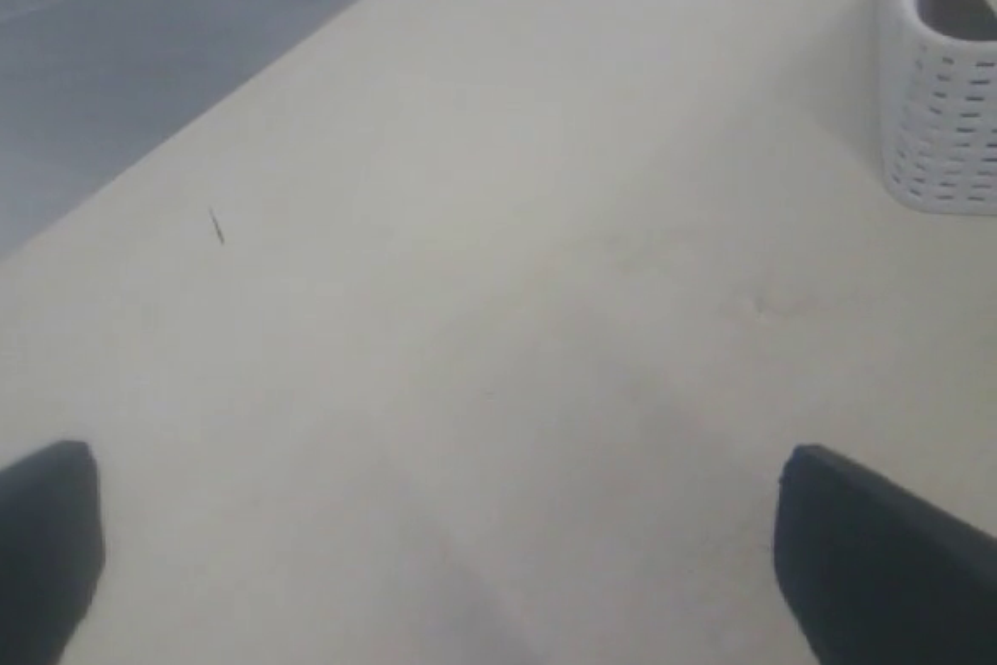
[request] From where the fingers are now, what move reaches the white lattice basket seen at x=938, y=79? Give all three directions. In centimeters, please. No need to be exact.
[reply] 14 right, 4 up, 15 forward
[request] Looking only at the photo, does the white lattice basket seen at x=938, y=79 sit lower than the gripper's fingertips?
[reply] no
